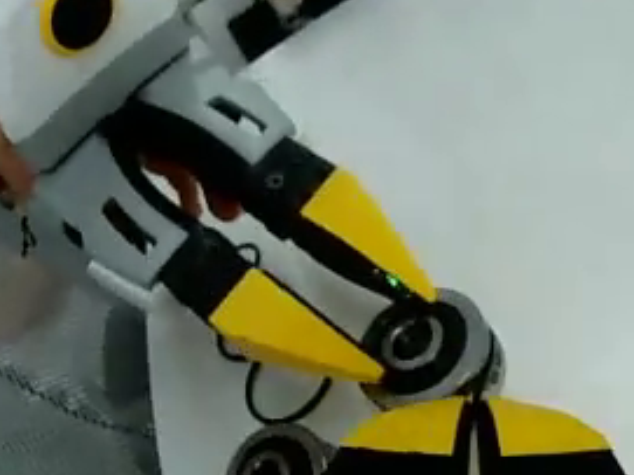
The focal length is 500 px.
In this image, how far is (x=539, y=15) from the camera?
281 millimetres

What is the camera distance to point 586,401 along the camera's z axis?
11.3 cm

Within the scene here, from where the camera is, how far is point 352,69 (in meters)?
0.385

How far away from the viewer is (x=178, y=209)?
0.532 ft

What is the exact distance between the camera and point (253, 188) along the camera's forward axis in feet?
0.517

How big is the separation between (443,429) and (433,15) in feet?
1.243

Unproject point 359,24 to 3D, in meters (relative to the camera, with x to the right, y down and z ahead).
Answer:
(0.036, -0.218, 0.479)

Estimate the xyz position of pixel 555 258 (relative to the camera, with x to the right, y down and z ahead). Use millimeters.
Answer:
(78, 9, 150)

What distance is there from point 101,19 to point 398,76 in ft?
0.754

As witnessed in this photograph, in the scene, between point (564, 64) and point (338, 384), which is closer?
point (338, 384)

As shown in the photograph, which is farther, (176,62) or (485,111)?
(485,111)

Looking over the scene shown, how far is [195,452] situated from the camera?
189 millimetres

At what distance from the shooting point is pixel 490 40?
0.949ft

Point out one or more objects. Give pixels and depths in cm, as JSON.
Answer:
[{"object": "held wheel", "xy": [424, 347], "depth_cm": 13.5}]

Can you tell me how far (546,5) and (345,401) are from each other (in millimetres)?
288

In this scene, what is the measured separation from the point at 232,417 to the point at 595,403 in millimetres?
135

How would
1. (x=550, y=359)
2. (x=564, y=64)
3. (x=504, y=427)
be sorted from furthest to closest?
(x=564, y=64) > (x=550, y=359) > (x=504, y=427)

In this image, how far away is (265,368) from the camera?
0.652 feet
